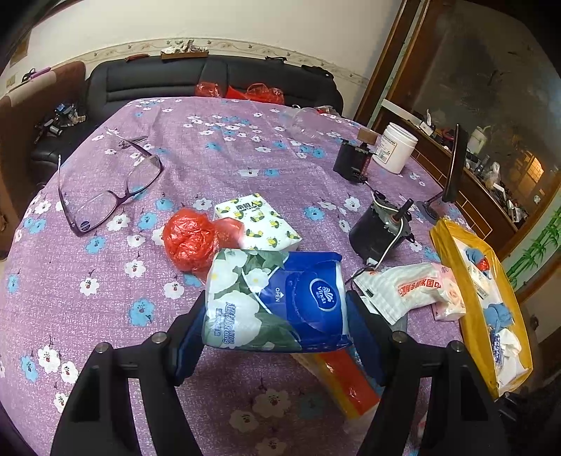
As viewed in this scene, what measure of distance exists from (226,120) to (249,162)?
181 millimetres

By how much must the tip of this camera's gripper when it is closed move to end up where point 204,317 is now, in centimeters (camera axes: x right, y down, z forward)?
(-3.5, 0.4, -3.7)

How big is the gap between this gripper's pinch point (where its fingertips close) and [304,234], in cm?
11.4

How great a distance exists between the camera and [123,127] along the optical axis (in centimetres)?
29.8

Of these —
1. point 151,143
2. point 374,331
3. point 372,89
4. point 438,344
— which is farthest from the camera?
point 372,89

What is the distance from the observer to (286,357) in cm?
14.3

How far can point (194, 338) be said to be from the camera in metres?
0.080

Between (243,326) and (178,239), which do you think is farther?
(178,239)

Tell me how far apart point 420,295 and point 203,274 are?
0.216m

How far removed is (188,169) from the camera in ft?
0.813

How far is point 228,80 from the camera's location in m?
1.044

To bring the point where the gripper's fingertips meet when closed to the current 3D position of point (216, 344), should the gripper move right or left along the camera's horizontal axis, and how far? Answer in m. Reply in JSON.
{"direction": "left", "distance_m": 0.029}

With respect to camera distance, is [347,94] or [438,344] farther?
[347,94]

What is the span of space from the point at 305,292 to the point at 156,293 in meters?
0.119

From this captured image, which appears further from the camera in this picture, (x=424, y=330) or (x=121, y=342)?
(x=424, y=330)

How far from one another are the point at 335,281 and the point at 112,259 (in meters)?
0.183

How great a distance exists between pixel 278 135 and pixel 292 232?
11.26 inches

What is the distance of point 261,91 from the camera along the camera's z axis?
936mm

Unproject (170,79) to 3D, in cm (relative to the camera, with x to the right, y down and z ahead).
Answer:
(-64.3, -92.8, 90.3)

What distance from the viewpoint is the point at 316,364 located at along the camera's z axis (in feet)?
0.454

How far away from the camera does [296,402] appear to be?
0.120m

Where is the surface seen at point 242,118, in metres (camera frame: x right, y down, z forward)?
(-0.083, -0.266, 0.430)

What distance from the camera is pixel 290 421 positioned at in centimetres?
10.9

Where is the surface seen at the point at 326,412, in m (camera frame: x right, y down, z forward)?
(0.035, 0.130, 0.117)

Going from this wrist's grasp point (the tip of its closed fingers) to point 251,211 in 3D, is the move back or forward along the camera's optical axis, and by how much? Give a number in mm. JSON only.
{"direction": "forward", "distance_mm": 70}

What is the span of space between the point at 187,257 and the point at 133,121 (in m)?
0.379

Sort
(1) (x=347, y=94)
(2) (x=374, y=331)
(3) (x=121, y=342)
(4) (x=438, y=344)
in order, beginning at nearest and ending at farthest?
(2) (x=374, y=331) → (3) (x=121, y=342) → (4) (x=438, y=344) → (1) (x=347, y=94)
